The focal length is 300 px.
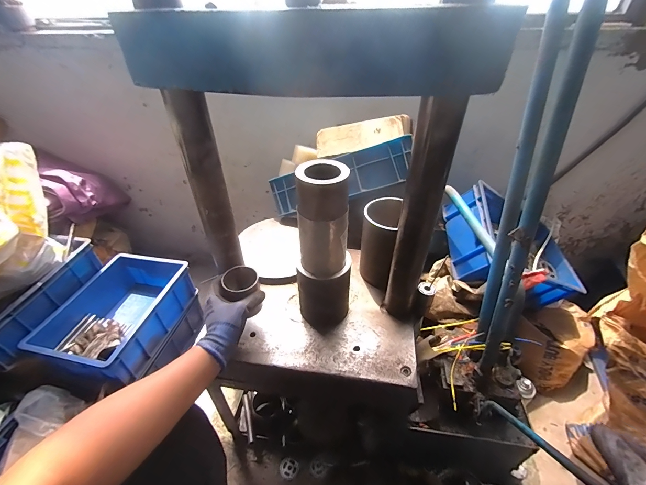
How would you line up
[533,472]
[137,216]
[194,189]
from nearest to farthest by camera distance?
[194,189]
[533,472]
[137,216]

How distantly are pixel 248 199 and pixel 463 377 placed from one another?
0.966 meters

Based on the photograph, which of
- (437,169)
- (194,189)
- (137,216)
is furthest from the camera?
(137,216)

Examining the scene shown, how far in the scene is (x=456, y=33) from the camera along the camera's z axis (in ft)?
1.081

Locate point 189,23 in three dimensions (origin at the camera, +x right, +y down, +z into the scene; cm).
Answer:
(-15.6, -25.6, 35.2)

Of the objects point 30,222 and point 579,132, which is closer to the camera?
point 30,222

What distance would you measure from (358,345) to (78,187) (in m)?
1.095

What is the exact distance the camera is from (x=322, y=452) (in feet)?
2.693

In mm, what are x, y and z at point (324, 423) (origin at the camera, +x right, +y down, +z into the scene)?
(5, 503, 834)

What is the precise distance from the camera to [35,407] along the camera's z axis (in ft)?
2.670

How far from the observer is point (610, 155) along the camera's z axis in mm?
972

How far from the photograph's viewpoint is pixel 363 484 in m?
0.751

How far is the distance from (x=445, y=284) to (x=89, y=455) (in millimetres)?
779

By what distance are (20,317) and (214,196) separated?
28.59 inches

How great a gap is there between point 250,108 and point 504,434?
3.835 ft

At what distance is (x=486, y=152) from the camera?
941mm

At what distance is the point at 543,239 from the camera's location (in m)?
1.012

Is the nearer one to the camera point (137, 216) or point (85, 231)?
point (85, 231)

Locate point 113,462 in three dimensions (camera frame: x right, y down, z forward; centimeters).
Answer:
(-25.6, 26.8, 36.7)

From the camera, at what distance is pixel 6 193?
77.5cm

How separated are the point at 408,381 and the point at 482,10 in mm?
562

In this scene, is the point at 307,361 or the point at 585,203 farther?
the point at 585,203

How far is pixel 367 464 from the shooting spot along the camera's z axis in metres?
0.765
